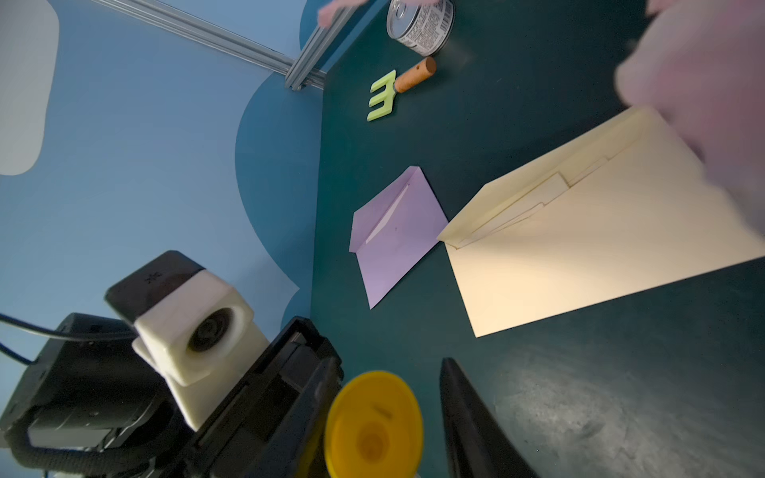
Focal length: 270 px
A hand reaching in from which edge of the photo is less likely to knock the cream envelope located at column 607, row 220, left or right?
Answer:
left
If the lilac envelope located at column 399, row 223 and the cream envelope located at column 607, row 220 swapped places, would the lilac envelope located at column 399, row 223 end up closer to the camera than it is now?
Answer:
yes
Which is horizontally closer to the image's left edge, the can located at column 418, row 24 or the cream envelope located at column 607, row 220?
Answer:
the can
If a function returns true when its first argument is farther from the camera, does `check(the lilac envelope located at column 399, row 223, the cream envelope located at column 607, row 220)` return true?
Answer:
yes
Measuring distance in pixels from the image's bottom edge, which of the lilac envelope located at column 399, row 223 or the can located at column 418, row 24 is closer?
Answer:
the lilac envelope
